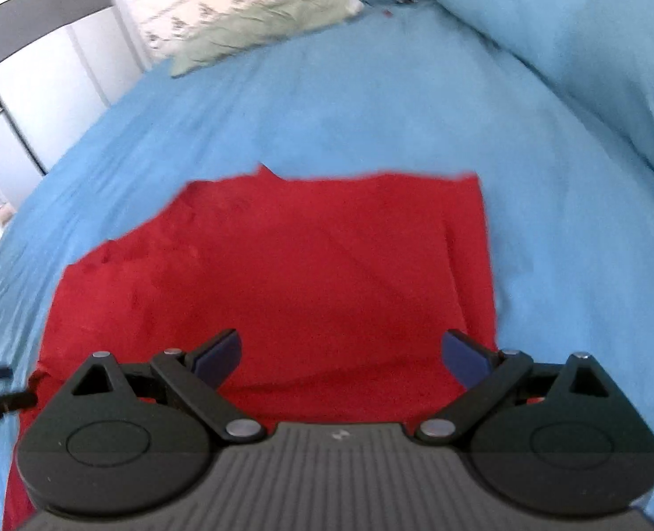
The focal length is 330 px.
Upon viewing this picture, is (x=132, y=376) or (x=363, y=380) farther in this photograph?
(x=363, y=380)

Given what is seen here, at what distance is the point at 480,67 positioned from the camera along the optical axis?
406 millimetres

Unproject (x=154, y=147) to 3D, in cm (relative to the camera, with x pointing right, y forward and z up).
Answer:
(-33.4, 54.1, 22.6)

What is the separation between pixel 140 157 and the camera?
1.740ft

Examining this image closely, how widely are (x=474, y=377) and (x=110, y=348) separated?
0.903ft

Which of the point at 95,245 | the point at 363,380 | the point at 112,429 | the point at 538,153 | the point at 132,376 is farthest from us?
the point at 95,245

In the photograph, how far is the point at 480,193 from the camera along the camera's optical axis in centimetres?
22.0

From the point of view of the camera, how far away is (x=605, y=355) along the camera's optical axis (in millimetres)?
130

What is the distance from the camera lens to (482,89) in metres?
0.35

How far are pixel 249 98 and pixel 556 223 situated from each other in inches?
21.58

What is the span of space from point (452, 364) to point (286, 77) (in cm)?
63.4

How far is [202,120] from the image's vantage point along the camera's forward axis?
54.9 cm

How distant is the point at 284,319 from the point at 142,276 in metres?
0.17

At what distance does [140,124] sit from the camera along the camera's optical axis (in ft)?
2.30

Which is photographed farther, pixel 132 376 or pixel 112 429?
pixel 132 376

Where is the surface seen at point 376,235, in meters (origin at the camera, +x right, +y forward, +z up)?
(0.034, 0.226, 0.021)

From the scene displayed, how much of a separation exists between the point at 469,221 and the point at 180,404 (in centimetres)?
20.3

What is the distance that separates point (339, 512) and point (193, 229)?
30.0 centimetres

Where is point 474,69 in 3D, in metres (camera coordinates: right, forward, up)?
(0.223, 0.401, 0.302)

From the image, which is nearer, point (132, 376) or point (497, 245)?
point (132, 376)

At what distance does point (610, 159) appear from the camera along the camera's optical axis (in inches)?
8.10

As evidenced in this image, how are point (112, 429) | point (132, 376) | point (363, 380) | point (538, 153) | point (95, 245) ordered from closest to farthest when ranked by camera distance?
point (112, 429) < point (132, 376) < point (363, 380) < point (538, 153) < point (95, 245)

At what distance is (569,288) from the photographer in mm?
164
